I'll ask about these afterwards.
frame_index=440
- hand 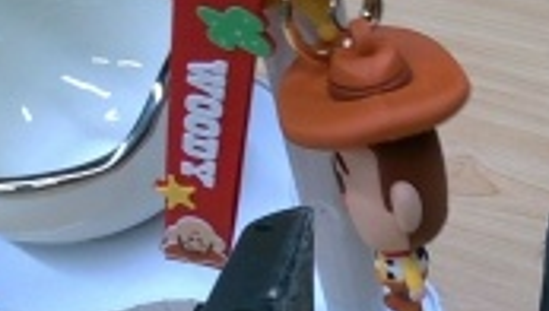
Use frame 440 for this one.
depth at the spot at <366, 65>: 4.9 inches
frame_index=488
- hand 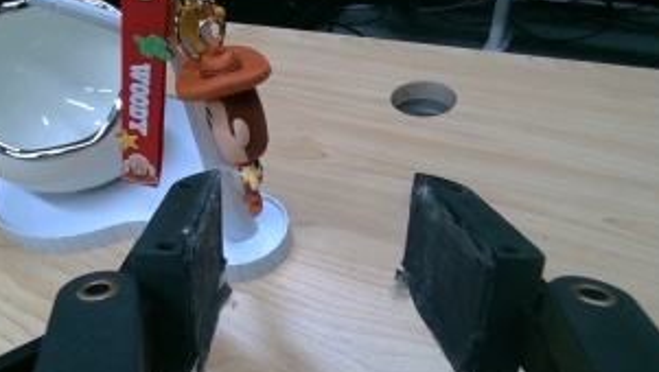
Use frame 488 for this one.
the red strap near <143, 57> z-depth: 6.9 inches
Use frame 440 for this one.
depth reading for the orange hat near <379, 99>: 4.8 inches
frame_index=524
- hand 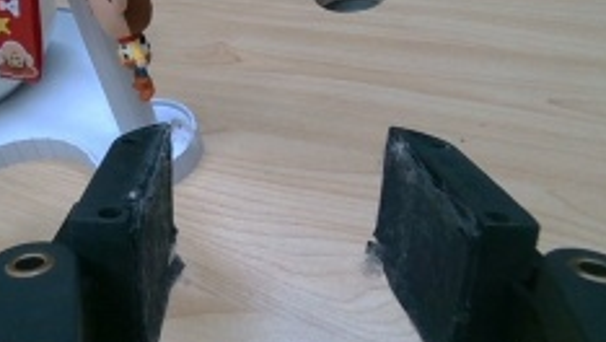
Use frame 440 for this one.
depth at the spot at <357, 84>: 4.9 inches
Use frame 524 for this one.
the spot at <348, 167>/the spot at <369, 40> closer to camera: the spot at <348, 167>
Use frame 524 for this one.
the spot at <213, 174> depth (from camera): 11.0 inches
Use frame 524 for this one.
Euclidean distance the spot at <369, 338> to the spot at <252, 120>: 5.4 inches
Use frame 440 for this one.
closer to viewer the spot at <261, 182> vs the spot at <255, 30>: the spot at <255, 30>
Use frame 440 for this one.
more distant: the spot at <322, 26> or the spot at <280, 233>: the spot at <322, 26>
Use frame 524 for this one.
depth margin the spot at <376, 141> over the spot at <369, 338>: 2.8 inches
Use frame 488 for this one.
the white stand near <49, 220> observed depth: 11.6 inches
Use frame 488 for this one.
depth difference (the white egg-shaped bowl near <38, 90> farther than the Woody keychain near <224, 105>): 5.9 inches
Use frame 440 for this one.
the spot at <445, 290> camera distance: 9.8 inches
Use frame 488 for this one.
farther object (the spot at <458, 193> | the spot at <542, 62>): the spot at <542, 62>
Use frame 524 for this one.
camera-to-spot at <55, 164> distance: 11.6 inches
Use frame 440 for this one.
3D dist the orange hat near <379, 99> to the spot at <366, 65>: 0.3 inches
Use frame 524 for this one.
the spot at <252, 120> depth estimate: 12.1 inches
